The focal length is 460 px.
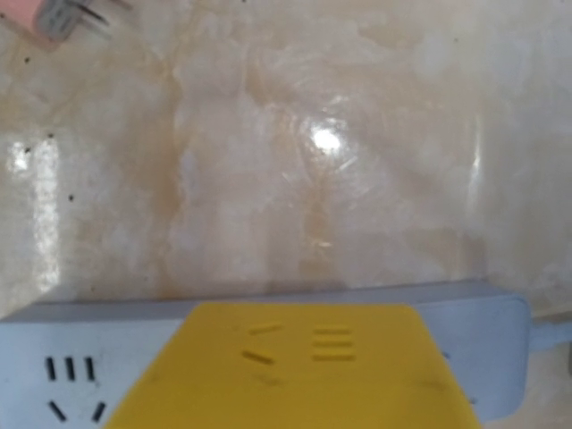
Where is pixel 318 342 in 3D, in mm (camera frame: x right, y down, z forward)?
(8, 26, 91)

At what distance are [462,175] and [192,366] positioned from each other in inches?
4.24

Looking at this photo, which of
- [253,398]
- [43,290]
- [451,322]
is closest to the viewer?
[253,398]

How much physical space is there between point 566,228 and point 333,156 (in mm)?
89

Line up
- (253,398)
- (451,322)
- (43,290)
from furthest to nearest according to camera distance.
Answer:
1. (43,290)
2. (451,322)
3. (253,398)

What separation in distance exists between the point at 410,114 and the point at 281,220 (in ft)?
0.175

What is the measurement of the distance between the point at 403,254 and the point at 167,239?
2.99 inches

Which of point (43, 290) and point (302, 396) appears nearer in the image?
point (302, 396)

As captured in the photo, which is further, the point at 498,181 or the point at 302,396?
the point at 498,181

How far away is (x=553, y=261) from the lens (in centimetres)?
14.9

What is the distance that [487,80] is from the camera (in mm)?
141

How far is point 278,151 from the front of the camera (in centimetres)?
14.0

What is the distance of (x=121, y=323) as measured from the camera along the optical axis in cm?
12.2

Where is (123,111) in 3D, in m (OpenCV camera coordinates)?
(-0.049, -0.032, 0.136)

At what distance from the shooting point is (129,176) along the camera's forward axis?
0.139 m

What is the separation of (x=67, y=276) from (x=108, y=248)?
1.8cm

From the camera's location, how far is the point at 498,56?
14.0cm

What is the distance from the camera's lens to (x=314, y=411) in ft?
0.212

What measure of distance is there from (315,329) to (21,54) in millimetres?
125

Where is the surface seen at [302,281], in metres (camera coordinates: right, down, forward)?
(0.007, 0.022, 0.145)

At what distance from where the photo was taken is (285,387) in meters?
0.072

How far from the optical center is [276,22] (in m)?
0.136
